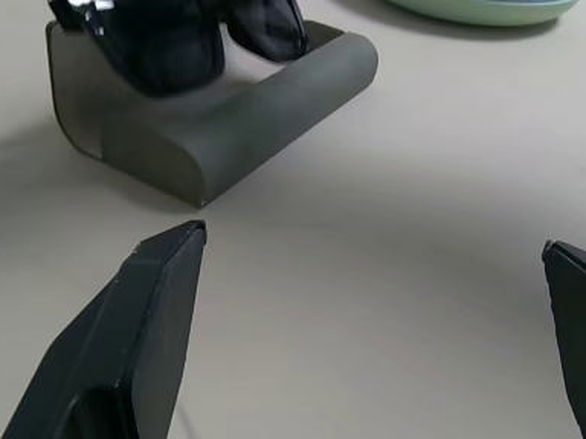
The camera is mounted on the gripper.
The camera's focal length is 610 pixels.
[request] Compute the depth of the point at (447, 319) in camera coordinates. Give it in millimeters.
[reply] 214 mm
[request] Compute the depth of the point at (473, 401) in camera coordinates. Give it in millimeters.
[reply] 187 mm
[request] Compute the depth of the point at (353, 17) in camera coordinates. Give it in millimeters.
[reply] 444 mm
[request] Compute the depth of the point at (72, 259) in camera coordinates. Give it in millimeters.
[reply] 226 mm
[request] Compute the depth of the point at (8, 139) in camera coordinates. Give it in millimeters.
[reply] 284 mm
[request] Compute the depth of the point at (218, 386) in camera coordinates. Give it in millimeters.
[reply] 187 mm
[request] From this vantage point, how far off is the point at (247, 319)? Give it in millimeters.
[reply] 209 mm
